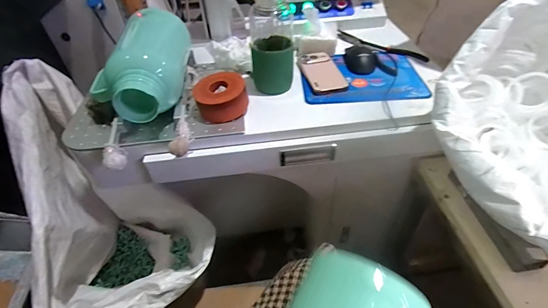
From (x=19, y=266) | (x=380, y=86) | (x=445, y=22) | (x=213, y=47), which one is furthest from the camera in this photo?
(x=445, y=22)

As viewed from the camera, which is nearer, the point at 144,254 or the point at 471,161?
the point at 471,161

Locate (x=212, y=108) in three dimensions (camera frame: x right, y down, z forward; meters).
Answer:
(-0.115, -0.085, 0.568)

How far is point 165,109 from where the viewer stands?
54.3 centimetres

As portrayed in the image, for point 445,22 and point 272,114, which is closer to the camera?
point 272,114

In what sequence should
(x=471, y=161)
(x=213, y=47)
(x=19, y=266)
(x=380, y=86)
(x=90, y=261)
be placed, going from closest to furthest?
(x=471, y=161) → (x=380, y=86) → (x=213, y=47) → (x=19, y=266) → (x=90, y=261)

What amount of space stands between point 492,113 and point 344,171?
301mm

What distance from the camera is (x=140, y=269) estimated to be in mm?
989

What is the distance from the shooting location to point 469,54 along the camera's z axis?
436 millimetres

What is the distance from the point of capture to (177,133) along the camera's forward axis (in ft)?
1.722

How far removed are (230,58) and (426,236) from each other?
765 mm

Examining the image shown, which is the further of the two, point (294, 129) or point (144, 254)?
point (144, 254)

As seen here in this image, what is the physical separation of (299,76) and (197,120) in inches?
9.83

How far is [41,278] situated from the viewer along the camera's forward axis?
658 millimetres

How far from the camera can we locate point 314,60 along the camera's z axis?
0.716 m

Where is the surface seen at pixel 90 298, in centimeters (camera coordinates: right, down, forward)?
(-47.9, 37.8, 79.7)

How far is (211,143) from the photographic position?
1.811 feet

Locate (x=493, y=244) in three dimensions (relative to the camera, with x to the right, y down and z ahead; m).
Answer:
(0.359, 0.149, 0.498)

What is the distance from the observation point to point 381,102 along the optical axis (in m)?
0.603

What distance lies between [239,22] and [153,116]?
0.481 m

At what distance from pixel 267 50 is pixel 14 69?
2.695ft

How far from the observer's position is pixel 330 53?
757mm

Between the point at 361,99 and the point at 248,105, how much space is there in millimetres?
229
